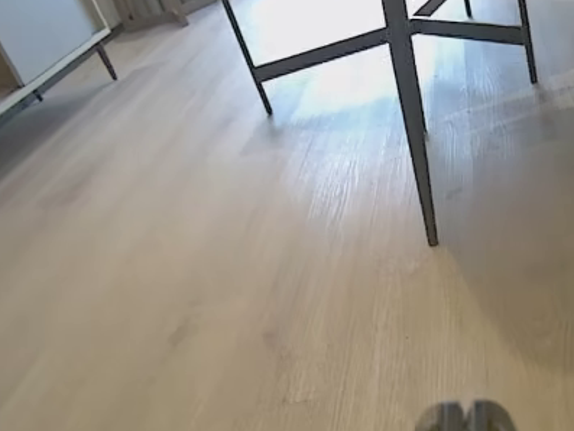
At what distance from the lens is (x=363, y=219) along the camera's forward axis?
1234mm

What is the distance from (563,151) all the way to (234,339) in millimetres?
624

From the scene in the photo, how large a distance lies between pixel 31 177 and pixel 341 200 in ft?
3.74

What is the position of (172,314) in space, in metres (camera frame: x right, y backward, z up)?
(-0.177, -1.191, -0.161)

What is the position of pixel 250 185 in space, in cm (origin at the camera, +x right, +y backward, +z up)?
(-6.9, -154.8, 5.8)

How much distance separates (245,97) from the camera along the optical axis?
2.11 m

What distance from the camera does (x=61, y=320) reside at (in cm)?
132.5

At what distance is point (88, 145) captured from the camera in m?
2.26

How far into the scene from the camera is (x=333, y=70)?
6.750 feet

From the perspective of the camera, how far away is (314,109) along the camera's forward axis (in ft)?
5.98

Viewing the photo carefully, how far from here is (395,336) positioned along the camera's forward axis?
90.8 cm

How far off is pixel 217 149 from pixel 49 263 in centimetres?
47.1

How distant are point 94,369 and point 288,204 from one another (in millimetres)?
468

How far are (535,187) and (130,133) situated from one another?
4.505 ft

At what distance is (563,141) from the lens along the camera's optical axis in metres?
1.20

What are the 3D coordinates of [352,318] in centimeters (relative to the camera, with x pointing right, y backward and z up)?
(8.9, -98.5, -14.4)

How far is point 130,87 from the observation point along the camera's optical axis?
8.935ft
